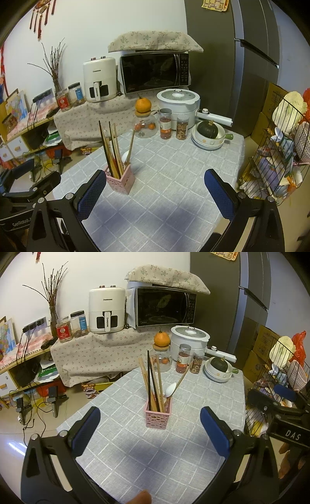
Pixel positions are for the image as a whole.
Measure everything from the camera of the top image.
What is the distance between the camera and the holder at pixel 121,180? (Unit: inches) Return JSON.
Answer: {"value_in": 12.4}
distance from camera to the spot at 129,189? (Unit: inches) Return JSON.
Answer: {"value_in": 15.1}
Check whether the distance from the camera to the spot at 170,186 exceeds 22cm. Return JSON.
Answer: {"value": true}
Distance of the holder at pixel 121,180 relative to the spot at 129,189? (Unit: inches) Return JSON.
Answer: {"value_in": 3.6}
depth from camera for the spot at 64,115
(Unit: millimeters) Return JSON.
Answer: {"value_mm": 644}
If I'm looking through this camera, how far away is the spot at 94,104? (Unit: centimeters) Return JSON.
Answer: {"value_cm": 70.0}
